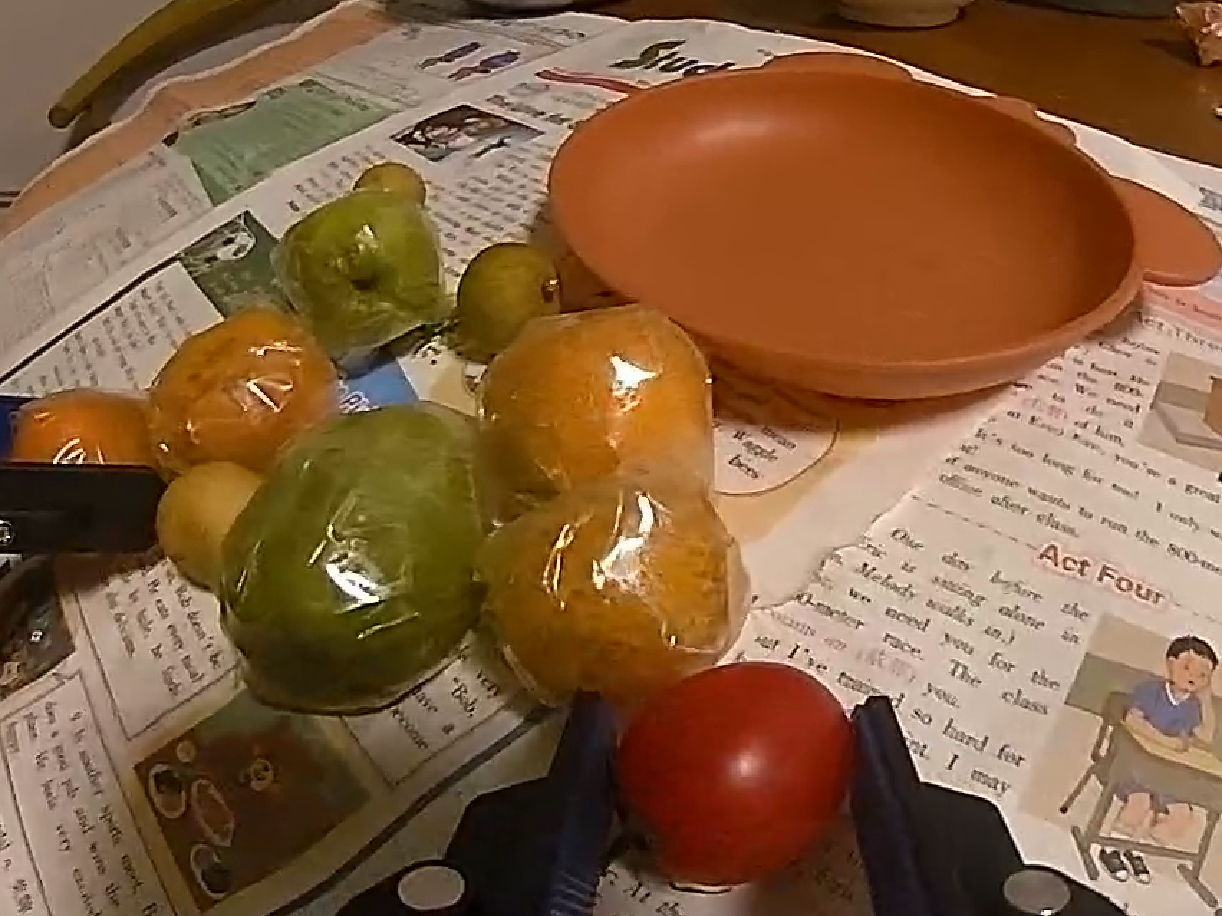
Query: For a 0.01 metres opening, is the red tomato at pixel column 737, row 761 narrow enough?
Result: no
Query: Estimate the distance from the camera to the orange plate at pixel column 849, row 230. [meters] No need to be exact.
Result: In camera coordinates, the orange plate at pixel column 849, row 230 has a depth of 0.23 metres.
Query: Where along the depth axis is the red tomato at pixel column 737, row 761, counting from the camera? [meters] No need to be exact.
Result: The distance from the camera to the red tomato at pixel column 737, row 761 is 0.10 metres.
